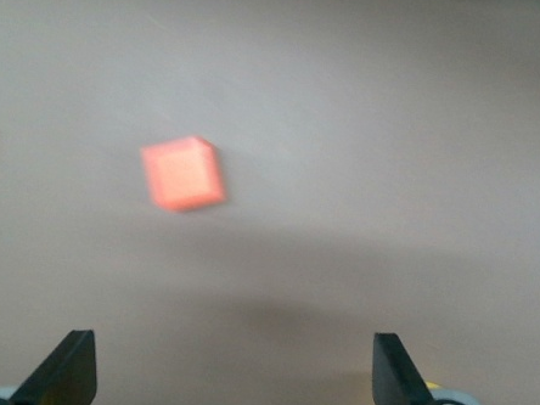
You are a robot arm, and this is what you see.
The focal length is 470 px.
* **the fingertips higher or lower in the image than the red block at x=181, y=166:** lower
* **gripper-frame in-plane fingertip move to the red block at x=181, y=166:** 0.058m left, 0.042m up
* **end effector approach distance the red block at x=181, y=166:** 0.225m
